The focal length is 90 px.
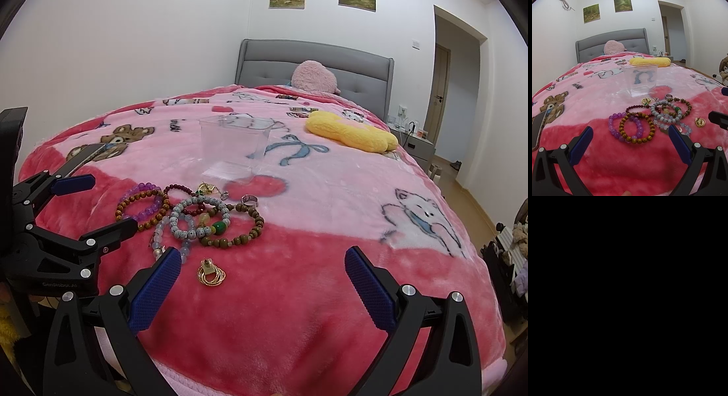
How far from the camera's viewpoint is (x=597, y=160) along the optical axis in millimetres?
110

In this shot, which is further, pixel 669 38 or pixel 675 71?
pixel 669 38

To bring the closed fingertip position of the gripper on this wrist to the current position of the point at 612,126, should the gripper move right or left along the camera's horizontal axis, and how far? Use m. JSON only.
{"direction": "left", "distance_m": 0.033}

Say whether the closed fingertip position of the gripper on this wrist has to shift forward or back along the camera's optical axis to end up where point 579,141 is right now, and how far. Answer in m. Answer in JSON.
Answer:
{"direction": "back", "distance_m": 0.057}

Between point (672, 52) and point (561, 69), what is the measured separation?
12.627 feet

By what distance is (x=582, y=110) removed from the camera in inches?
8.46

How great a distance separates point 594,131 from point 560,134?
8.5cm

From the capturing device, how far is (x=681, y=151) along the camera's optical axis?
0.07m

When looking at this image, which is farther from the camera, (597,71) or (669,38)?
(669,38)

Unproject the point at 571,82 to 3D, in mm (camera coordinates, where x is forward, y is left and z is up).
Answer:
(495, 368, 102)

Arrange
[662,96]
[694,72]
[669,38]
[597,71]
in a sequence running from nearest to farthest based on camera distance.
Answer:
[662,96]
[694,72]
[597,71]
[669,38]

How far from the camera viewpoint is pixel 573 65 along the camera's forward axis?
1489 millimetres

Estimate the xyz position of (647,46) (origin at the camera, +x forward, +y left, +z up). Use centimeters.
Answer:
(172.6, -36.9, 110.1)

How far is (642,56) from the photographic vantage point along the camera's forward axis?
4.390 feet

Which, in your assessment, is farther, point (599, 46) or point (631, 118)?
point (599, 46)

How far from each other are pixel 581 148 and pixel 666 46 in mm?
4092

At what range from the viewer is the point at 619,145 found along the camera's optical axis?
0.13 m

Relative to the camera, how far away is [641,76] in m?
0.23

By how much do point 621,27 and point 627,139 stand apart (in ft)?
7.29

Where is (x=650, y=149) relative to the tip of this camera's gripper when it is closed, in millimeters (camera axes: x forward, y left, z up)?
(-15, -27, -33)

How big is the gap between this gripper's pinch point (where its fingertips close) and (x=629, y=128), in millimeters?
26

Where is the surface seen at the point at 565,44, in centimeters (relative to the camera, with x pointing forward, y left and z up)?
(115.2, 117.2, 98.9)

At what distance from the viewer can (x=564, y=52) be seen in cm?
117.9

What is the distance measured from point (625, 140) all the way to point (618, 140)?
0.040 ft

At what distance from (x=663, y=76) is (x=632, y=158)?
33.5 cm

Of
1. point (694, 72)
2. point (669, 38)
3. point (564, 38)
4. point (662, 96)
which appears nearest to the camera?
point (662, 96)

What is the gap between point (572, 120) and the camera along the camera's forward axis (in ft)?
0.60
